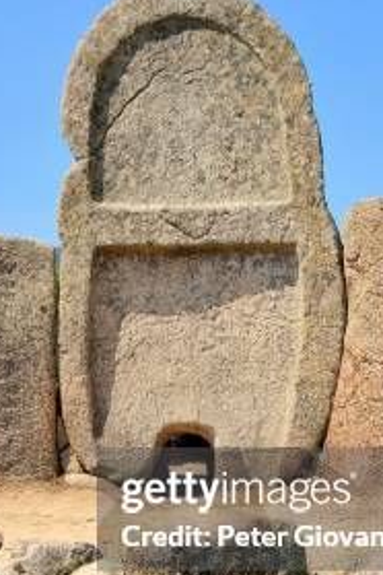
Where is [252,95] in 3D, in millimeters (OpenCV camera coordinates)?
(406, -1279, 9174)

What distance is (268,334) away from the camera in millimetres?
8942

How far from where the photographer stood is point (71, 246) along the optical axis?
9.04 meters

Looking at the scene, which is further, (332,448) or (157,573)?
(332,448)

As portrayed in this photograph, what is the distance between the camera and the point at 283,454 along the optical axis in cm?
868

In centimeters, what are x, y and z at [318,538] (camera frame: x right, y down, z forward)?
(72, 143, 778)

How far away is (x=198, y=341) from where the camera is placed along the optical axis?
9.01 metres

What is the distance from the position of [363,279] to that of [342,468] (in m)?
1.19

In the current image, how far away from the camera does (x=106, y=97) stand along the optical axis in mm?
9238

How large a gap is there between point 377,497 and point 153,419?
1.65m

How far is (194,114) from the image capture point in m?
9.21

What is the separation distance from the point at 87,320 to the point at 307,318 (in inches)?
57.3

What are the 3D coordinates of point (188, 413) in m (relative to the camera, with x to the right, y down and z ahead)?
(-0.02, 0.82, 8.95)

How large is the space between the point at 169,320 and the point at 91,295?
54cm

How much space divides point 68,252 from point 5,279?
75cm

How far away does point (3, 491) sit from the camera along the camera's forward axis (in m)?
9.31

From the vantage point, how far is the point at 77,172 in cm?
909

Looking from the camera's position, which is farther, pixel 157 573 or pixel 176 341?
pixel 176 341

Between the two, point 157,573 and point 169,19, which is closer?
point 157,573

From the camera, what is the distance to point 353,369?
860 centimetres

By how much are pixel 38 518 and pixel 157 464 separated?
0.93 m
